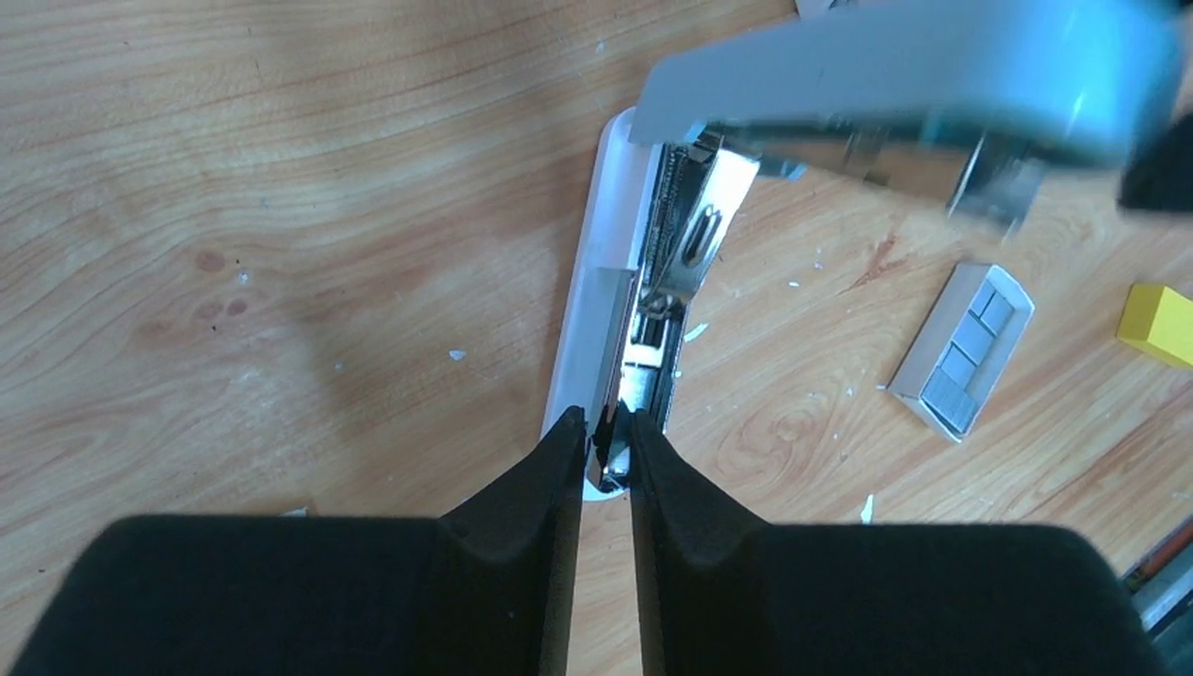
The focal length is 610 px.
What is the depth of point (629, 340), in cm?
14.3
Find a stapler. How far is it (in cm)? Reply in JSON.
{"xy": [933, 97], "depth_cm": 6.6}
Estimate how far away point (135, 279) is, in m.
0.129
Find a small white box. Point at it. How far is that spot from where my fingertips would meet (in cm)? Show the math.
Where the fingertips would meet: pixel (604, 420), depth ≈ 14.9 cm
Small white box: pixel (971, 331), depth ≈ 21.5 cm
Forward = object depth - fingertip depth = 21.5 - 14.9 = 6.6 cm
Right of the fingertips ≈ 13.1 cm
Down from the fingertips ≈ -2.3 cm
Distance = √(forward² + right² + down²) = √(6.6² + 13.1² + (-2.3)²) = 14.8 cm
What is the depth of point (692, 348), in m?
0.183
